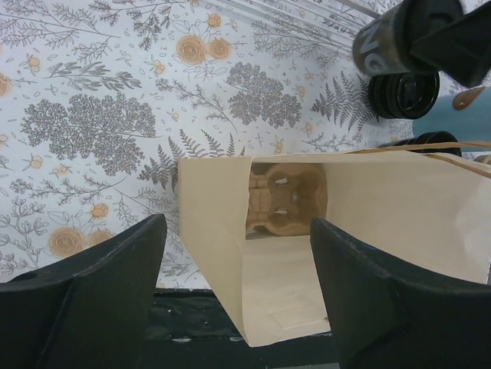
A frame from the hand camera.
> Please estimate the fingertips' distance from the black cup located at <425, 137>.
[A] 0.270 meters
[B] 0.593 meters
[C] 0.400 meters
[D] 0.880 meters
[C]
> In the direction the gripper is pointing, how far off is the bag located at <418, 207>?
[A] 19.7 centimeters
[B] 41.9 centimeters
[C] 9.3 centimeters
[C]
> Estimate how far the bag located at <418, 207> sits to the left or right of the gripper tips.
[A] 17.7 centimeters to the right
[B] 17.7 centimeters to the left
[A]
